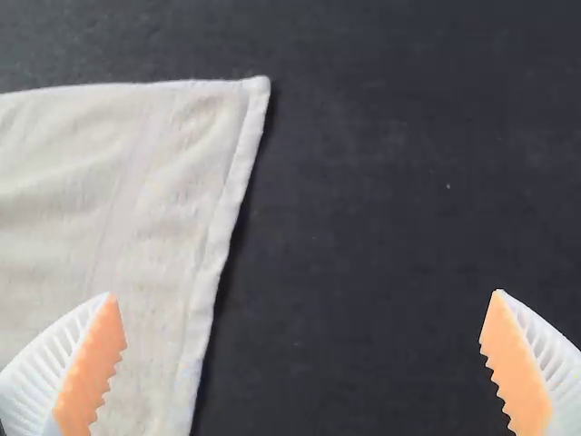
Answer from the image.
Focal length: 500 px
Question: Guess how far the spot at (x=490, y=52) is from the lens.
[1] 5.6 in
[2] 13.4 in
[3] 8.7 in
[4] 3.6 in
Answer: 2

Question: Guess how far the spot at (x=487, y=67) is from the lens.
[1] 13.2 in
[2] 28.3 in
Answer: 1

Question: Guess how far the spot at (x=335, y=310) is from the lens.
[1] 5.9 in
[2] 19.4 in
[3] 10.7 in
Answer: 3

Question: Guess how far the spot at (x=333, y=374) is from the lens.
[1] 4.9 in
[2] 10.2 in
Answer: 2

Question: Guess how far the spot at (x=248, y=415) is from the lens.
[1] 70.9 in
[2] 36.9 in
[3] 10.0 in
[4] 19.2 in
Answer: 3

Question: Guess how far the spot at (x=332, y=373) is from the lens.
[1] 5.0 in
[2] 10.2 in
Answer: 2

